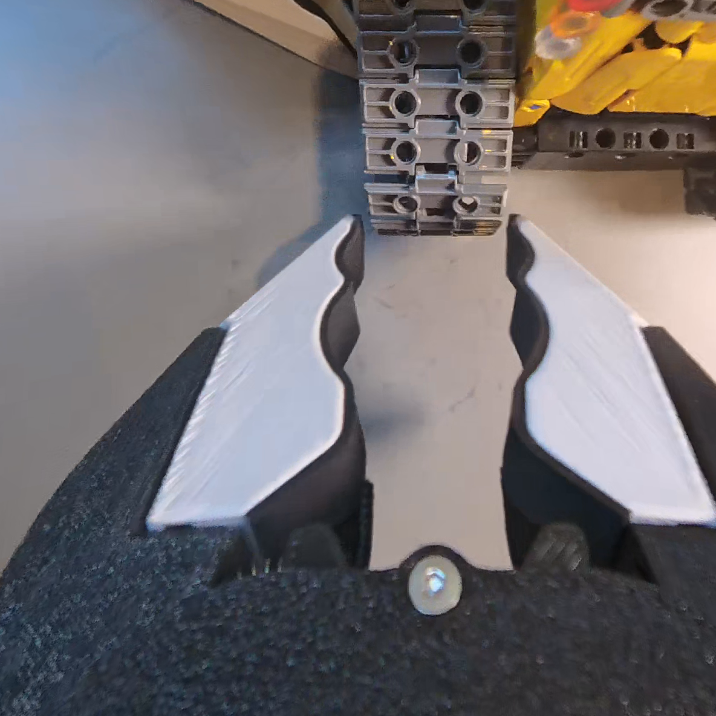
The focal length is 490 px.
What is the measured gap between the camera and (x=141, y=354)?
0.594ft

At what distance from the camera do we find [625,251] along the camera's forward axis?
0.523 feet

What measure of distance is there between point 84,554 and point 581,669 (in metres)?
0.057

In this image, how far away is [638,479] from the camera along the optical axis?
0.212 ft

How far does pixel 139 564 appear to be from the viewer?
6.7cm

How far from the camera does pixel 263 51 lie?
159 millimetres

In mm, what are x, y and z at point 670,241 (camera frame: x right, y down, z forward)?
(115, -43, 157)

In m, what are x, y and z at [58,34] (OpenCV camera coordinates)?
(-0.098, -0.110, 0.164)

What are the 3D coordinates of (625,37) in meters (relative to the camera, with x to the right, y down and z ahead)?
(0.048, -0.058, 0.072)

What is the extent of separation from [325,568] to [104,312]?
0.147 meters

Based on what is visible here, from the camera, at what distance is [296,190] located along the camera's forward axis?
0.547 feet

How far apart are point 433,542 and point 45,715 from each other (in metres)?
0.141

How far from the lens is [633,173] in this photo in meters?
0.154

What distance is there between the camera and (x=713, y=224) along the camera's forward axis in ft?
0.506

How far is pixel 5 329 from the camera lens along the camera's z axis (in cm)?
18.3
